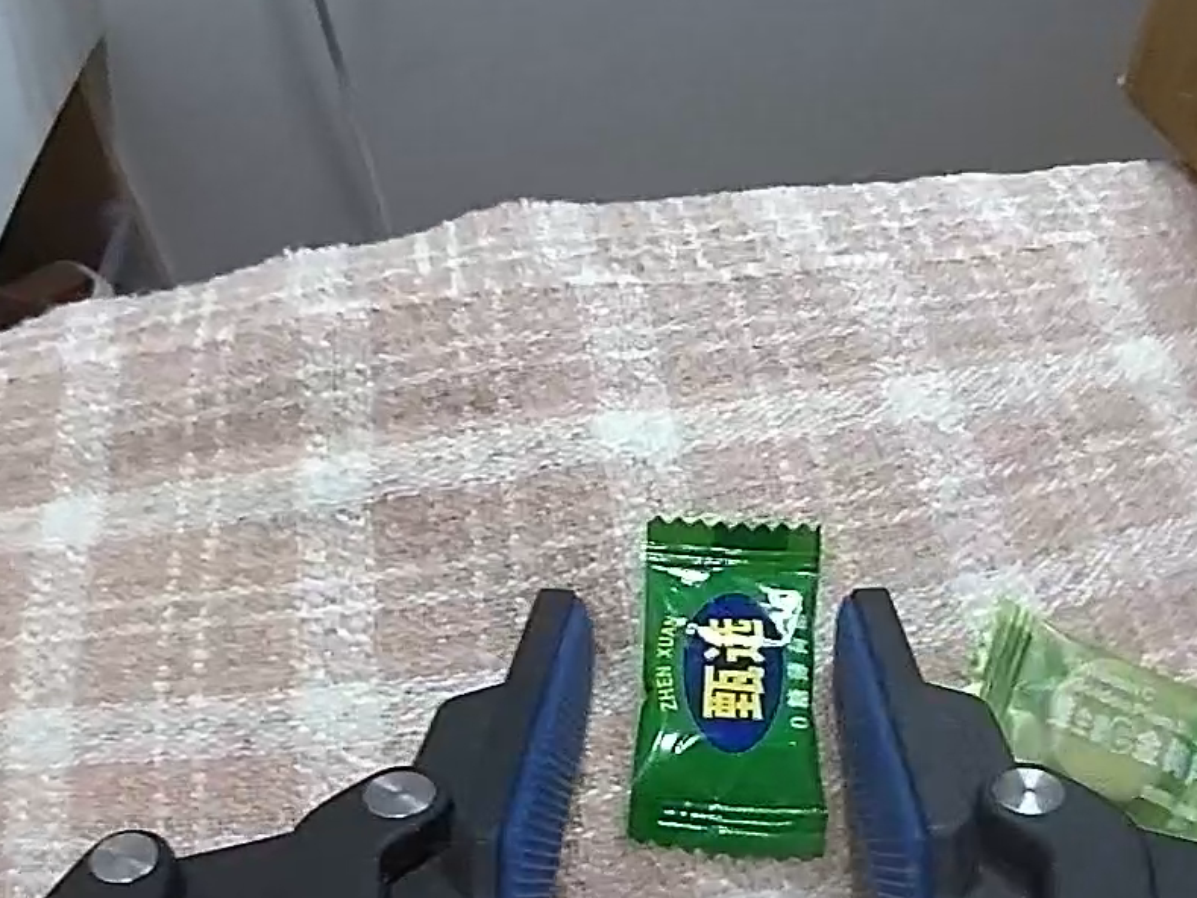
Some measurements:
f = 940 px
Pick the light green packet at (x=1173, y=756) as your reference: is the dark green snack packet at (x=727, y=775) to the left or to the right in the frame?
left
Is the gripper opening of 2 inches too narrow to fit around the dark green snack packet at (x=727, y=775)?
no
